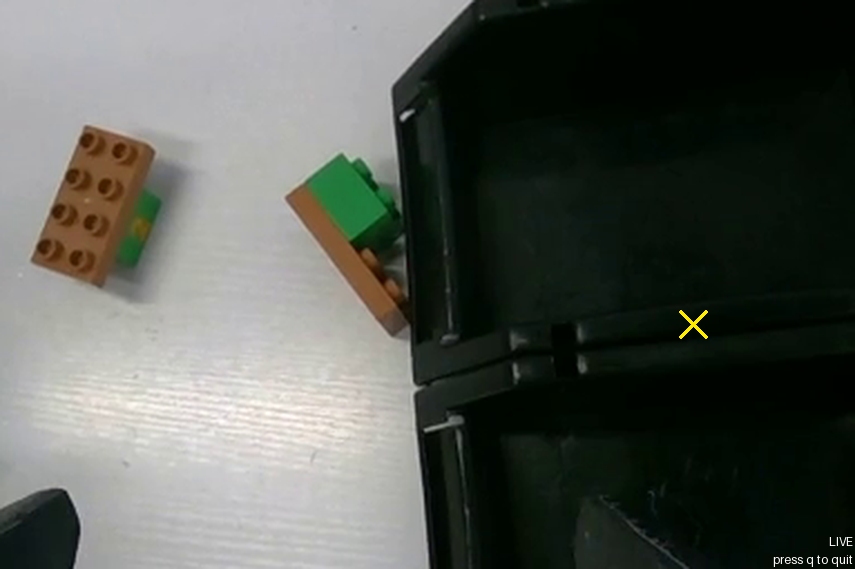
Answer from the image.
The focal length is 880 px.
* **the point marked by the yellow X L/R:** right
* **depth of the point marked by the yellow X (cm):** 25
